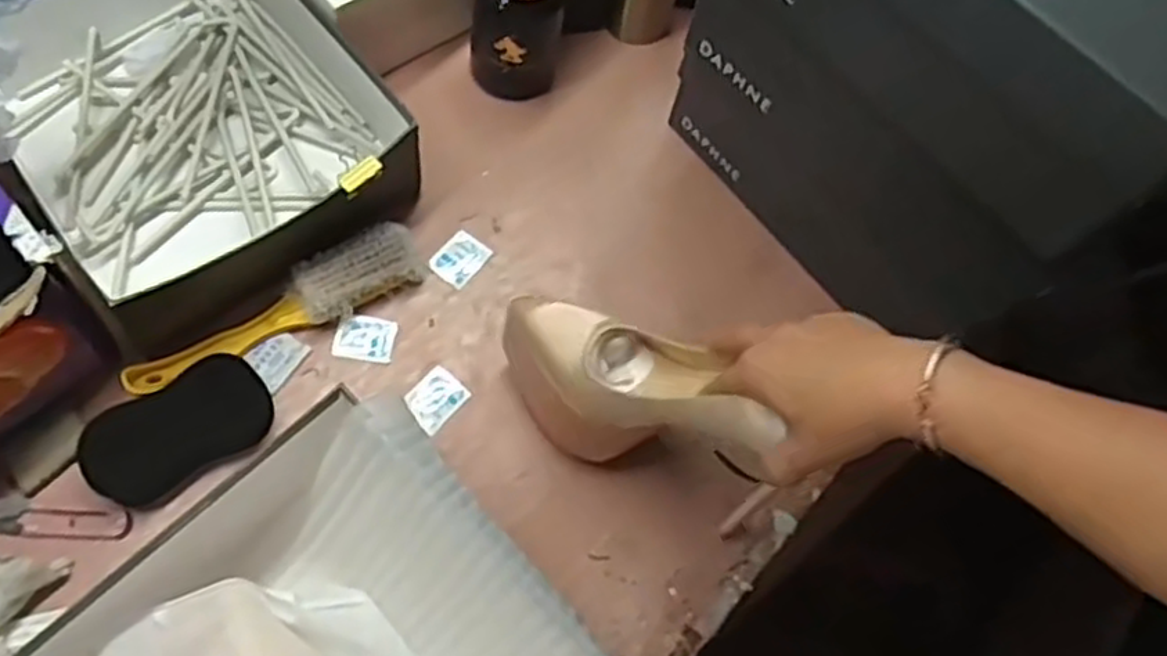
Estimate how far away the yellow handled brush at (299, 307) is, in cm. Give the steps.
Edges: (121, 384), (414, 246)
Actual size across the line of sight ≈ 24.3 cm
Apparent size = √((414 − 121)² + (384 − 246)²) = 324 px
Focal length ≈ 910 px
Depth = focal length × actual size / apparent size = 910 × 24.3 / 324 = 68.2 cm
